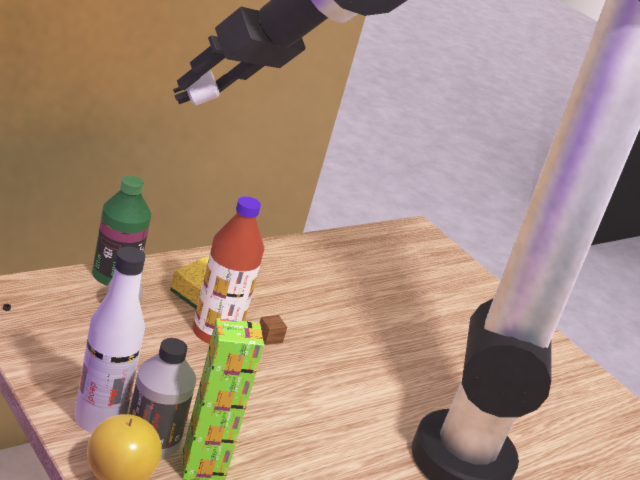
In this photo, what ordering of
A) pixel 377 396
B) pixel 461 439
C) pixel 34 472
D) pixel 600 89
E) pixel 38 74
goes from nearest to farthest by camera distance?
1. pixel 600 89
2. pixel 461 439
3. pixel 377 396
4. pixel 38 74
5. pixel 34 472

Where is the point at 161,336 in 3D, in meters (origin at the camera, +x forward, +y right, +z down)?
(1.350, -0.211, 0.128)

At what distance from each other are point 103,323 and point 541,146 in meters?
3.25

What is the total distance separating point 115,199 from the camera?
1370 millimetres

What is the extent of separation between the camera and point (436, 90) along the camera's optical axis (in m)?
4.35

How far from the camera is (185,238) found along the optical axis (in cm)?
197.4

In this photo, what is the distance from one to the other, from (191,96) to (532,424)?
661 millimetres

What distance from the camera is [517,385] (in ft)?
3.78

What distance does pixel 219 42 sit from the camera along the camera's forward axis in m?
1.04

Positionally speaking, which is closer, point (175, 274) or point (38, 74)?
point (175, 274)

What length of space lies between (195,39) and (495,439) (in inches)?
34.55

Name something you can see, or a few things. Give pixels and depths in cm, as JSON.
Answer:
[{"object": "bottle", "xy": [121, 227], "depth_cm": 136.6}]

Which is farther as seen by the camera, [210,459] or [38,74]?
[38,74]

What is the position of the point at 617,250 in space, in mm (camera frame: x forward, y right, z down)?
(3477, 1018, 36)

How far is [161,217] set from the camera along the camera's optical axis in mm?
1908

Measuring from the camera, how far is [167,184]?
6.138 ft

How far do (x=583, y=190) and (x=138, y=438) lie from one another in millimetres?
534

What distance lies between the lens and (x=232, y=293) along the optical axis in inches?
51.99
